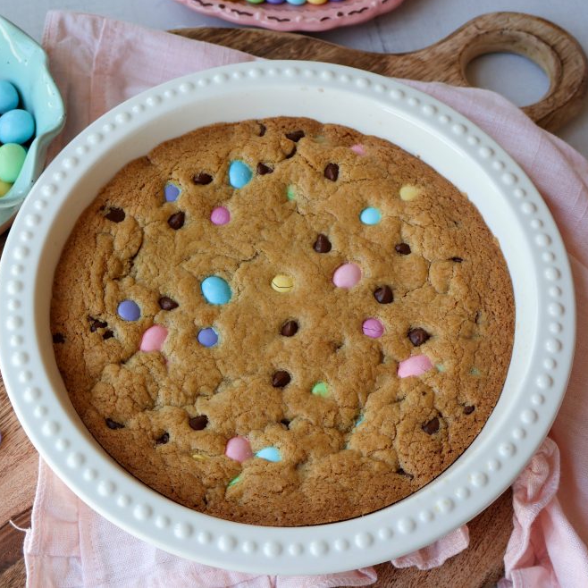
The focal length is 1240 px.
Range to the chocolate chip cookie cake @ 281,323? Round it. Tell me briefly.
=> It's 0.60 m away.
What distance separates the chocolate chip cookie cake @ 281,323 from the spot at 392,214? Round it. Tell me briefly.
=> Close to 0.08 m.
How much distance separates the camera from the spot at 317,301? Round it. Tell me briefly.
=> 0.60 m or so.
